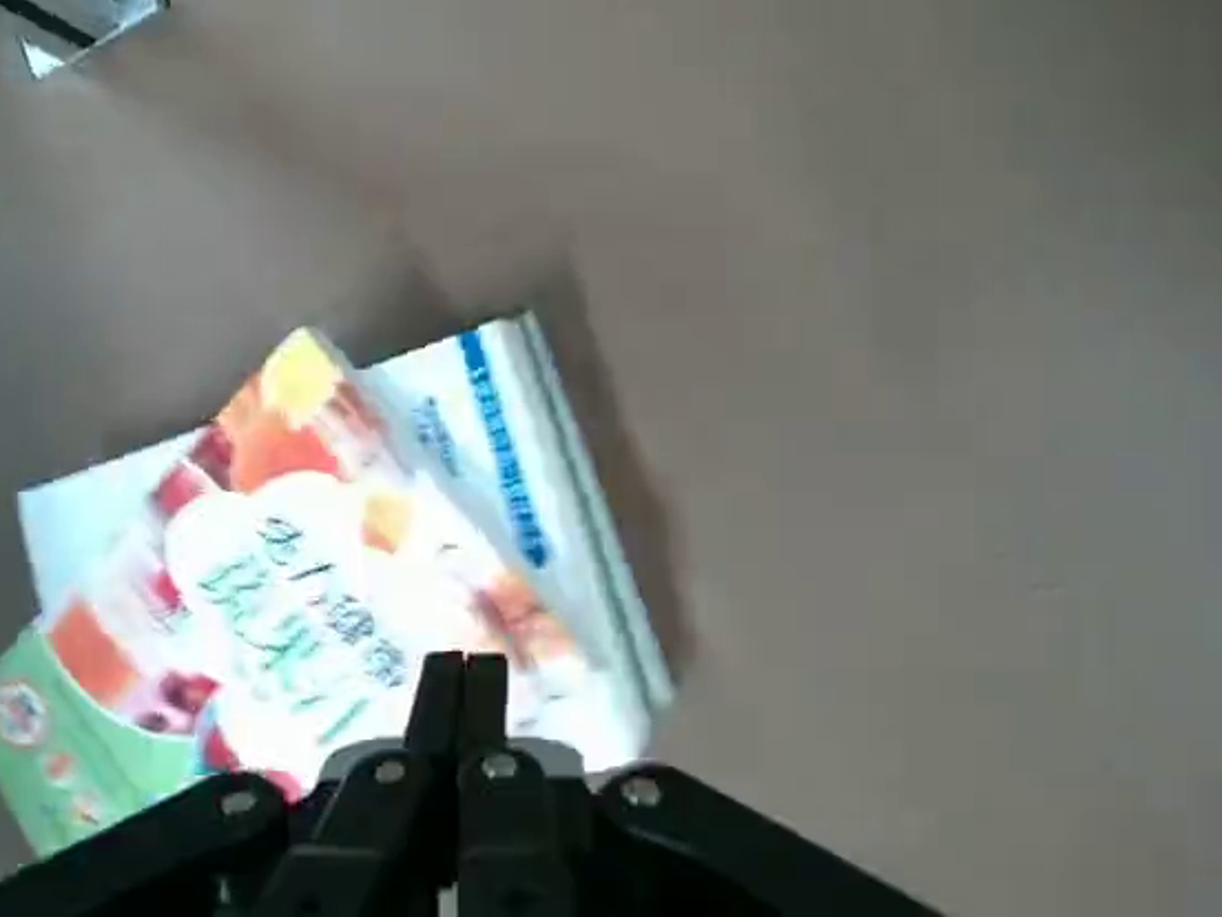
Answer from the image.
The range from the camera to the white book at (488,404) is 324 mm.
